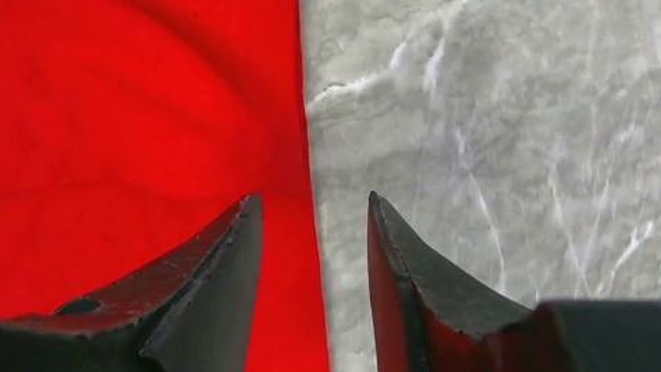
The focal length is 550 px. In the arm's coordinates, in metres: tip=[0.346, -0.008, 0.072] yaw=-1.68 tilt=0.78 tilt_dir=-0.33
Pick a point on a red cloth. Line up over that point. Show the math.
Red cloth: pixel (91, 62)
Going straight down, the gripper lands at: (287, 171)
Offset right in the image ≈ -0.068 m
Offset up in the image ≈ 0.042 m
Image right, in the arm's axes = (cos(yaw), sin(yaw)) = (cos(-1.68), sin(-1.68)) = (-0.109, -0.994)
Image up, in the arm's axes = (-sin(yaw), cos(yaw)) = (0.994, -0.109)
Move = offset right · image right + offset up · image up = -0.068 · (-0.109, -0.994) + 0.042 · (0.994, -0.109) = (0.049, 0.063) m
Goal = tip + move = (0.346, -0.008) + (0.049, 0.063) = (0.395, 0.055) m
Distance to move = √(0.049² + 0.063²) = 0.080 m
Lined up already (within 0.02 m)? 0.080 ≥ 0.02, so no
